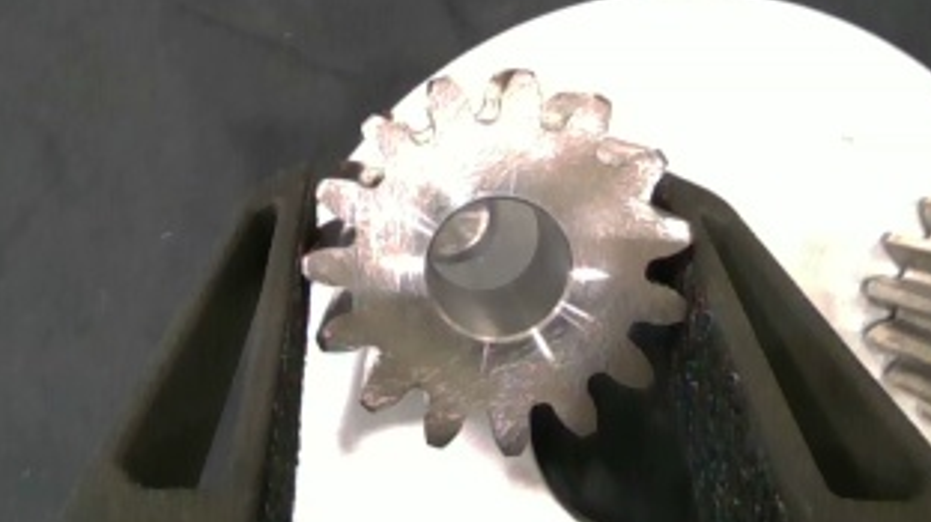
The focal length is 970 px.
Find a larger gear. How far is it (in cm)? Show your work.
Position in the image: (469, 320)
Edges: (489, 421), (504, 72)
Span in the image = sqrt((504 - 489)^2 + (421 - 72)^2) = 349 px
Physical span: about 3.9 cm
Distance = focal length * physical span / span in the image = 970 * 3.9 / 349 = 10.8 cm
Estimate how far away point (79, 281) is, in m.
0.168
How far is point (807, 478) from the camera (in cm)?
7.9
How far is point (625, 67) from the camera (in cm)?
16.4
